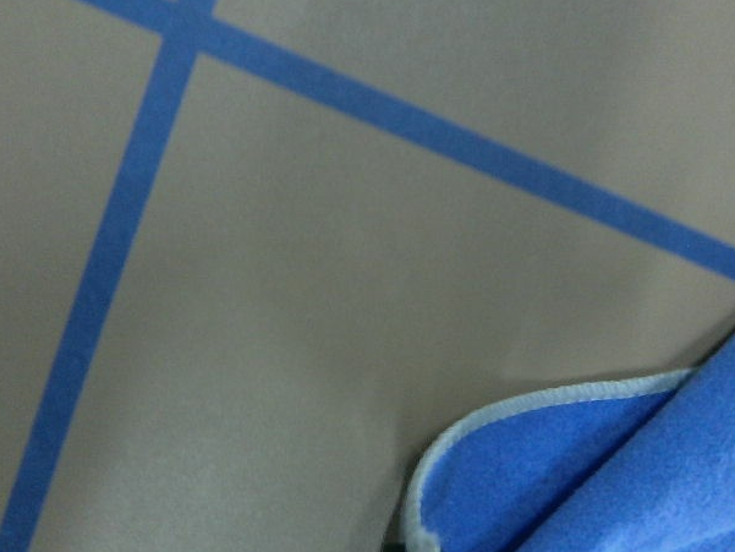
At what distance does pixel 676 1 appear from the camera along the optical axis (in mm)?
171

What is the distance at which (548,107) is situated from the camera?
0.17m

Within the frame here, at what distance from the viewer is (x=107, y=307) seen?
0.17 metres

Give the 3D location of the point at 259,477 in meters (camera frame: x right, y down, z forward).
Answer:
(-0.034, 0.064, 0.179)

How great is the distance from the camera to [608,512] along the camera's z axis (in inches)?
6.91

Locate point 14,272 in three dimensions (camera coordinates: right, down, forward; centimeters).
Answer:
(-10.1, -0.1, 16.1)

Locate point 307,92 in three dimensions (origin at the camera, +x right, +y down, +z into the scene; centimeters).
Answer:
(-1.7, -5.3, 16.3)

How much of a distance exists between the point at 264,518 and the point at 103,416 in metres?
0.06

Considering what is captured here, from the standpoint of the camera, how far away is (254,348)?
173mm

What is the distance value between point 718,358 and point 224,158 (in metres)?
0.17

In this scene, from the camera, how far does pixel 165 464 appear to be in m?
0.17

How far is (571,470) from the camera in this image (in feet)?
0.61

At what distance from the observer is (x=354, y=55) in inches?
6.39

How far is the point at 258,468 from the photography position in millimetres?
179

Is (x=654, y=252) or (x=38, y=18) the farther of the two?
(x=654, y=252)

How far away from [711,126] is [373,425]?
0.14 metres

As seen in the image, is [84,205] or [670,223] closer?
[84,205]

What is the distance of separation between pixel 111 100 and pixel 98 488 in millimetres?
116

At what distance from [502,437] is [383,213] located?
8.3 cm

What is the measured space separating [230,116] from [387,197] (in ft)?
0.17
